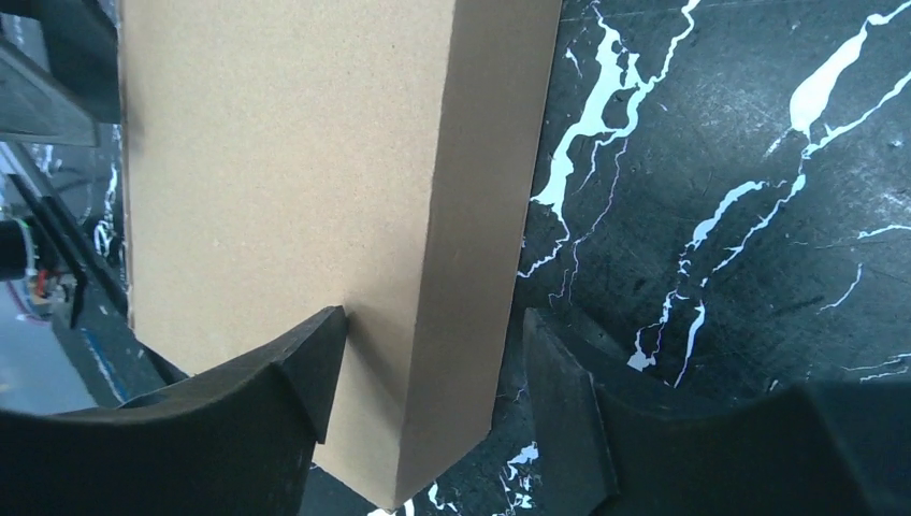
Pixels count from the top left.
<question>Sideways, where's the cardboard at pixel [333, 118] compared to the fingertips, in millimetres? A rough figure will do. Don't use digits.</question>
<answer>left by thirty millimetres</answer>
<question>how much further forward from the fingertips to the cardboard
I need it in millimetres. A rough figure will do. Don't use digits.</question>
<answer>forty-four millimetres</answer>
